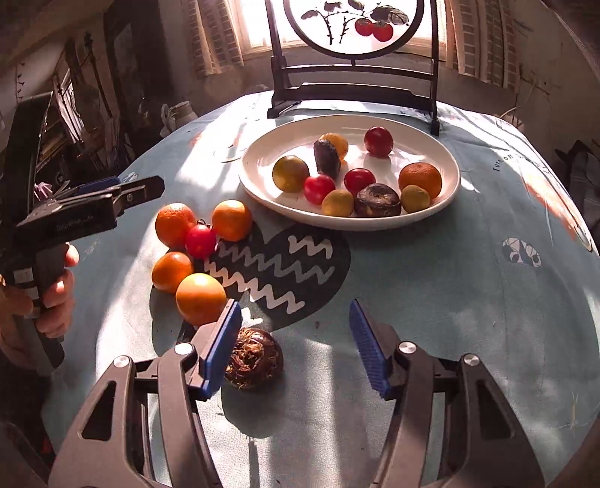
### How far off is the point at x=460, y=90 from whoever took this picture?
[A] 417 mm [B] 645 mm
[B]

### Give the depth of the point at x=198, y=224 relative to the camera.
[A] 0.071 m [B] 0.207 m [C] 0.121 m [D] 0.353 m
[B]

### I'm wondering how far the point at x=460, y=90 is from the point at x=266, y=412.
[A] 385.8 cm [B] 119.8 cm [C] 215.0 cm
[B]

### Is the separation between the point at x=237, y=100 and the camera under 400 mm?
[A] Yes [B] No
[B]

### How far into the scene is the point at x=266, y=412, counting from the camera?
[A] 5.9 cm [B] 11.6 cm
[B]

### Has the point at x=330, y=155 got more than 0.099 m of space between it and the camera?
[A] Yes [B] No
[A]

